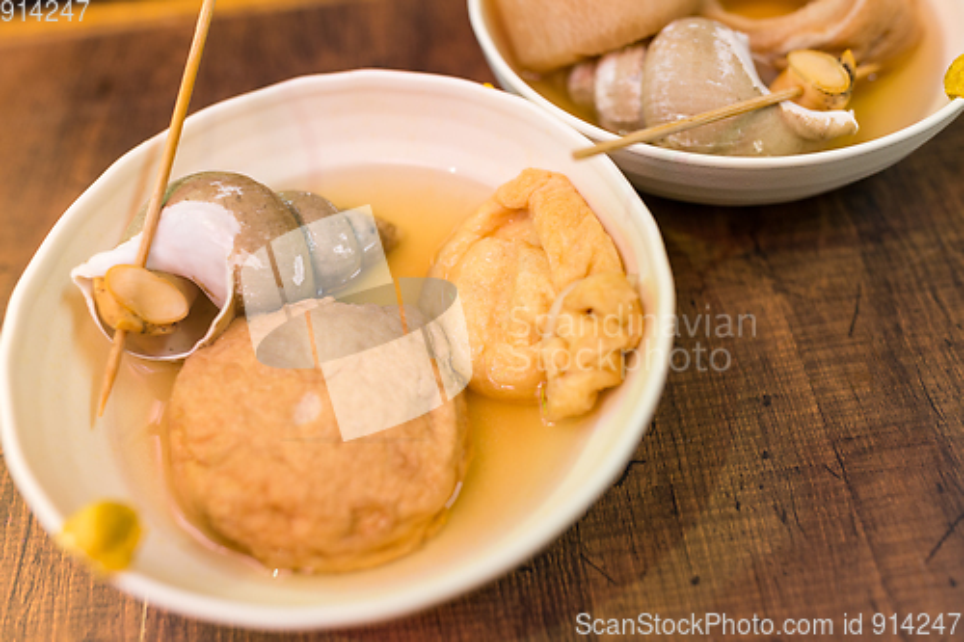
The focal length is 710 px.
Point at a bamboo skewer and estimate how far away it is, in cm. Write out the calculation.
Position in the image: (708, 118)
Edge pixels: (573, 157), (878, 68)
Apparent size = √((878 - 573)² + (157 - 68)²) = 318 px
Actual size ≈ 8.4 cm
Depth = focal length · actual size / apparent size = 710 · 8.4 / 318 = 18.8 cm
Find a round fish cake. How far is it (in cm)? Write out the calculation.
Position in the image: (303, 461)
Edge pixels: (168, 415), (446, 508)
Apparent size = √((446 - 168)² + (508 - 415)²) = 293 px
Actual size ≈ 6.8 cm
Depth = focal length · actual size / apparent size = 710 · 6.8 / 293 = 16.5 cm
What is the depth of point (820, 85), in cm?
20.6
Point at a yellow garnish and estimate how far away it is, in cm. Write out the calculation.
Position in the image: (103, 535)
Edge pixels: (60, 533), (139, 538)
Apparent size = √((139 - 60)² + (538 - 533)²) = 79 px
Actual size ≈ 1.6 cm
Depth = focal length · actual size / apparent size = 710 · 1.6 / 79 = 14.4 cm
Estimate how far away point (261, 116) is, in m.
0.22
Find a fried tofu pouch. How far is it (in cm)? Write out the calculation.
Position in the image: (529, 290)
Edge pixels: (509, 182), (571, 415)
Apparent size = √((571 - 509)² + (415 - 182)²) = 241 px
Actual size ≈ 6.5 cm
Depth = focal length · actual size / apparent size = 710 · 6.5 / 241 = 19.1 cm
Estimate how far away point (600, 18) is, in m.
0.22
